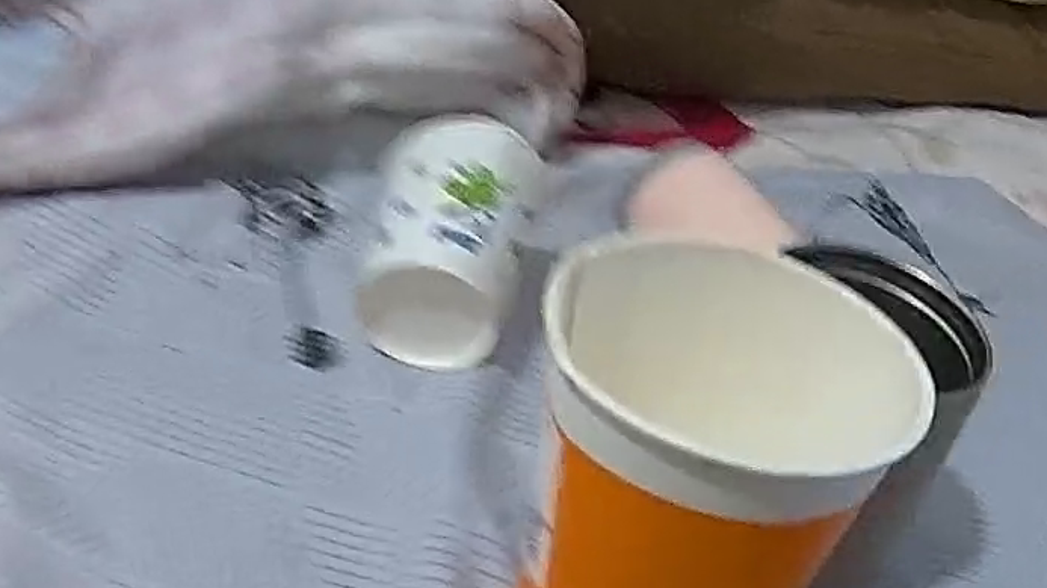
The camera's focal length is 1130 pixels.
Operator: If a sensor reports each object's distance from the lens in meters, which reading would be lower, the small white cup at 432,301 or the orange paper cup at 735,404?
Options: the small white cup | the orange paper cup
Robot: the orange paper cup
Operator: If the orange paper cup at 735,404 tows the small white cup at 432,301 behind it, which way is the pair heading in the image, left or right?
Options: right | left
Robot: right
Operator: Approaching the small white cup at 432,301 to sweep it apart from the orange paper cup at 735,404: come at it from the left or right, in camera terms?
Options: left | right
Robot: right
Operator: In a depth visualization where nearer surfaces are drawn brighter, which would appear brighter, the small white cup at 432,301 or the orange paper cup at 735,404?
Options: the small white cup | the orange paper cup
Robot: the orange paper cup
